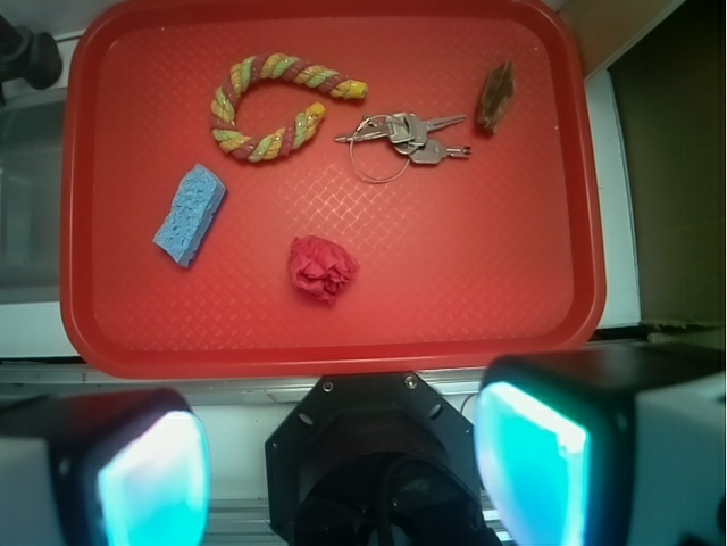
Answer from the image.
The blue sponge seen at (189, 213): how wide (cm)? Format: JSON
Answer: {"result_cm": 3.0}
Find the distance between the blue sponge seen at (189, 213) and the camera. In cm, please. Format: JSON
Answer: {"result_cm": 27.2}
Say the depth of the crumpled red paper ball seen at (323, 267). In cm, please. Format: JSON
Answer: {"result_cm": 25.0}
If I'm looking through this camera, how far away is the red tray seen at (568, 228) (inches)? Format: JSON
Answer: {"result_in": 11.8}
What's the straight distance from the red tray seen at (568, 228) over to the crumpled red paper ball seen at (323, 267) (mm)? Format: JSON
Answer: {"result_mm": 206}
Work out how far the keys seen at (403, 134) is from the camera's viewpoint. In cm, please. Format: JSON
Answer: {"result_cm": 28.9}
